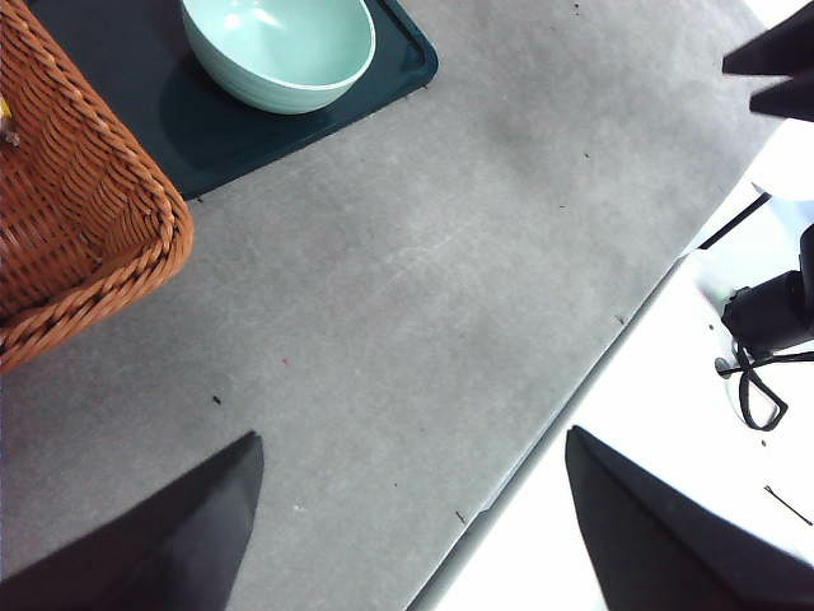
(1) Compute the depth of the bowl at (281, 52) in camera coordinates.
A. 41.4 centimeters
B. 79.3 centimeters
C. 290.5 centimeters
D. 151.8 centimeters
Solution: A
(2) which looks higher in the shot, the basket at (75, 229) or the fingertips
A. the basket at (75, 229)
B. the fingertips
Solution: A
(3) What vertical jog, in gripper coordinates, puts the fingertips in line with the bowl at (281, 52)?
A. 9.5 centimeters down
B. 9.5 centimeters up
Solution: B
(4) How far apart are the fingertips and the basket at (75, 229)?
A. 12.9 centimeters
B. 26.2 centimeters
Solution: B
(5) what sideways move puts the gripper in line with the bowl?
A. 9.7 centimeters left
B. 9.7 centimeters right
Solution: A
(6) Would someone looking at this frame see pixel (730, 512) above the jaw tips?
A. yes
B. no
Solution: B
